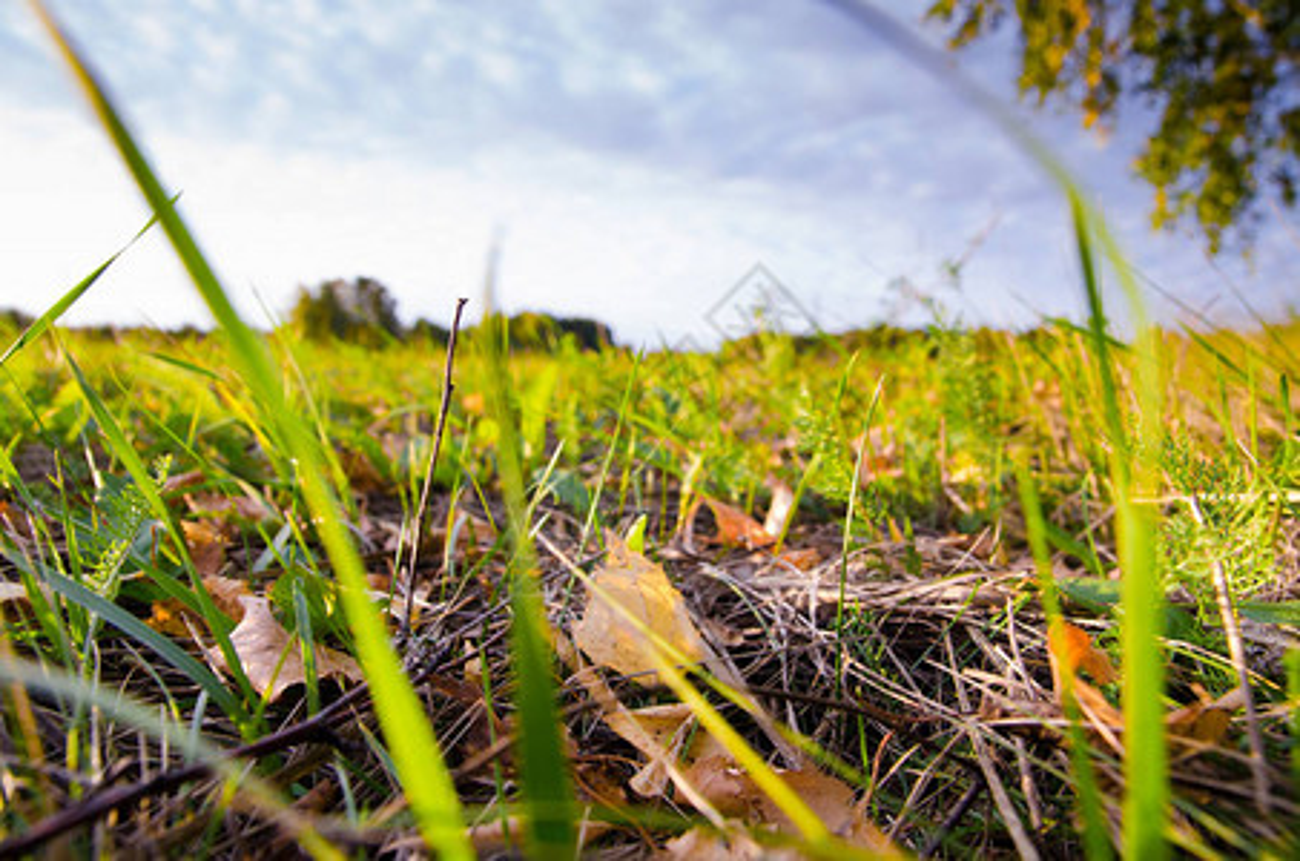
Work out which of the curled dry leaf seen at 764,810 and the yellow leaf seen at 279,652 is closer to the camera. the curled dry leaf
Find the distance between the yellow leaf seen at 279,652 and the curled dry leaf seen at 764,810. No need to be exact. approx. 18 centimetres
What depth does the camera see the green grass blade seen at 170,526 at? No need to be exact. approx. 30 centimetres
